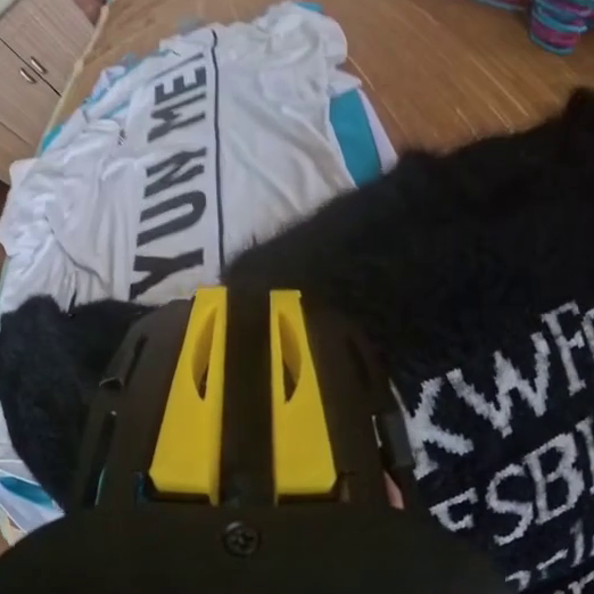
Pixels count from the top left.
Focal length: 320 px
d(point 493,175, point 332,468) (m): 0.256
d(point 207,272, point 56,201) (m): 0.341
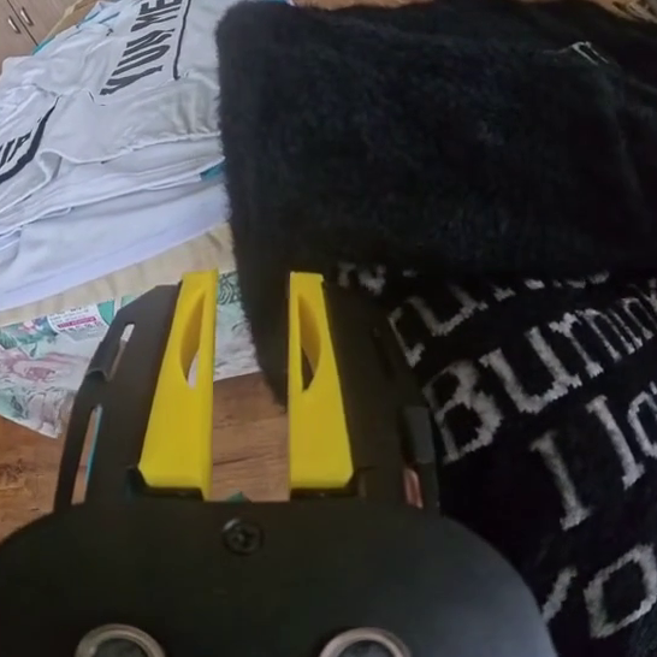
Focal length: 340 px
d(point 439,16, point 77,83) (m): 0.499
d(point 329,549, point 120,66) (m): 0.556
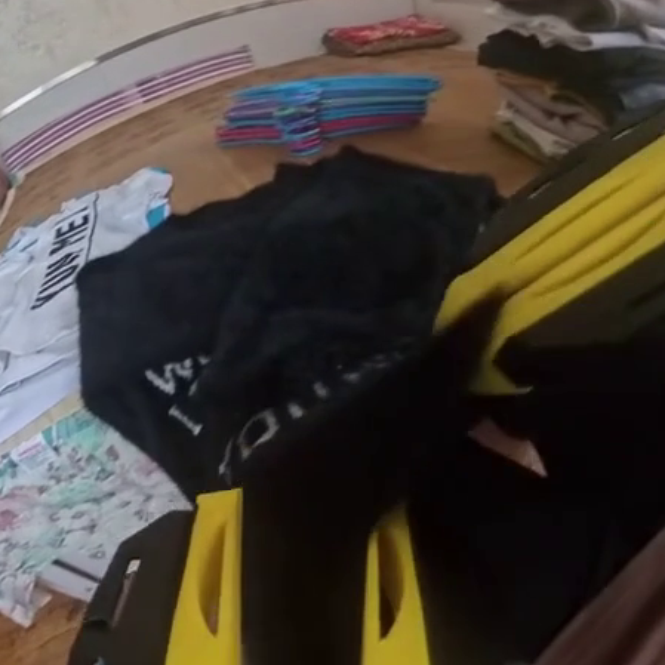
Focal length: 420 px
d(point 12,489, point 70,145) (m): 2.071
d(point 458,126, point 174,653) (m): 1.085
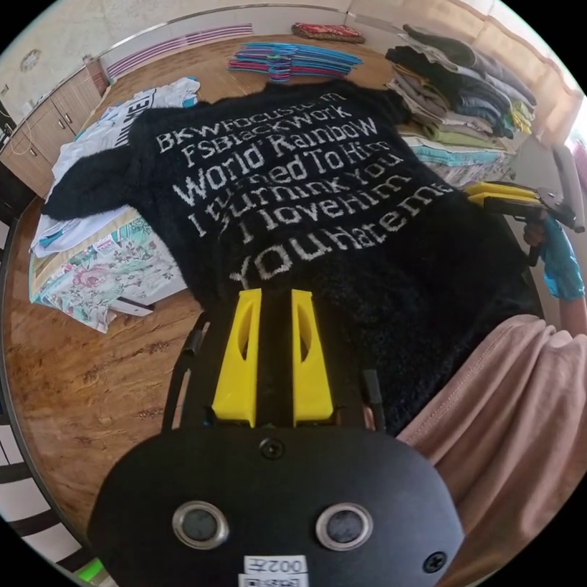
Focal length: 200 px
d(point 413,221, point 383,253) (m): 0.078
d(point 436,211, point 197,421) (m): 0.329
